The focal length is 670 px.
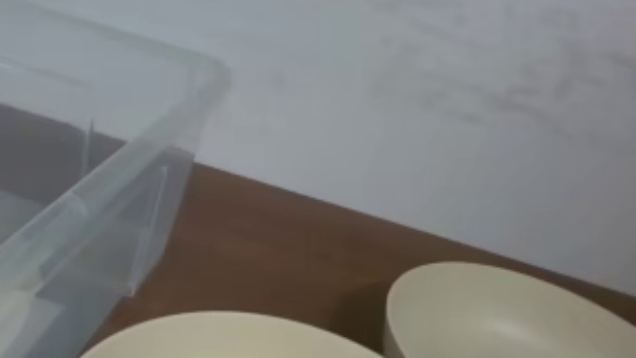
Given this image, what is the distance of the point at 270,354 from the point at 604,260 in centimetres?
40.6

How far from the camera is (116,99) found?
0.45m

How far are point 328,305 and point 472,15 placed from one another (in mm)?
268

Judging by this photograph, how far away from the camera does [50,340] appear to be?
0.932 ft

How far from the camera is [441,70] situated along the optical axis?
59.0 cm

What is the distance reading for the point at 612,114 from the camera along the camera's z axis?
0.59 m

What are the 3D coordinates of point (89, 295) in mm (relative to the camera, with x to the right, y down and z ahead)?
(-115, 58, 321)

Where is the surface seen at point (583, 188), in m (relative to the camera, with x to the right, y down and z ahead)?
(0.227, 0.010, 0.616)

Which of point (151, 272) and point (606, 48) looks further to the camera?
point (606, 48)

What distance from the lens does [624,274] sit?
640 mm

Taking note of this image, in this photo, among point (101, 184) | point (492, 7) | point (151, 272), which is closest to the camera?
point (101, 184)

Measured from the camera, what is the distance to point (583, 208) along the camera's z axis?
0.62 m

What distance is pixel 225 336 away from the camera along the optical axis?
33.6 cm

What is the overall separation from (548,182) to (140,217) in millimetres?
390

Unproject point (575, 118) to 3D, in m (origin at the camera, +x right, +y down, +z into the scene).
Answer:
(0.210, -0.048, 0.595)

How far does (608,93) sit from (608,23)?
5.6 cm

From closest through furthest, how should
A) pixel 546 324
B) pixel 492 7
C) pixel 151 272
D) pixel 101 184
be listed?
pixel 101 184 → pixel 151 272 → pixel 546 324 → pixel 492 7

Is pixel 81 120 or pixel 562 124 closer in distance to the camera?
pixel 81 120

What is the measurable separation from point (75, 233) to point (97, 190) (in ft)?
0.09

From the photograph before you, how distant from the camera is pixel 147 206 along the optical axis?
14.25 inches

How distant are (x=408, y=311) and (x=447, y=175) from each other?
0.20 metres

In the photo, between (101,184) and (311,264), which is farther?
(311,264)

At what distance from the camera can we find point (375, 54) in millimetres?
589
